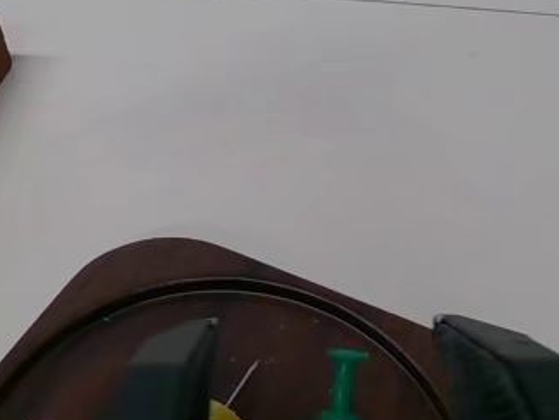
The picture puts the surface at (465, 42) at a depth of 21 centimeters.
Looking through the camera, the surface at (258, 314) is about 13 centimeters away.
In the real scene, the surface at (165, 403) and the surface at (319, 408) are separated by 5 centimeters, point to point.
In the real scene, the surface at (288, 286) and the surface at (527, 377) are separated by 7 centimeters, point to point.
